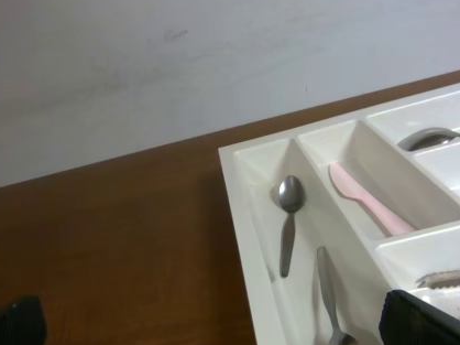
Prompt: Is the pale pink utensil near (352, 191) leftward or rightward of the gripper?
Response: For the pale pink utensil near (352, 191), it's right.

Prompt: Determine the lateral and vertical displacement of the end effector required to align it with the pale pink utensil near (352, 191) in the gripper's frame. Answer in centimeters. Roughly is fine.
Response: You'd move 15 centimeters right and 10 centimeters down.

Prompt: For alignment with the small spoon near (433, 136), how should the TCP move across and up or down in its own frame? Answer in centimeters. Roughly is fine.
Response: The gripper should go 25 centimeters right and 6 centimeters down.

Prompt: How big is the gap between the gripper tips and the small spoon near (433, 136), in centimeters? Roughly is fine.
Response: About 41 centimeters.

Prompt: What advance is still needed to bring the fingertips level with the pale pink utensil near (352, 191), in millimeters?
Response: 265 millimeters or so.

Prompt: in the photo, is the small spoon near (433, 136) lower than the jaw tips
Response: No.

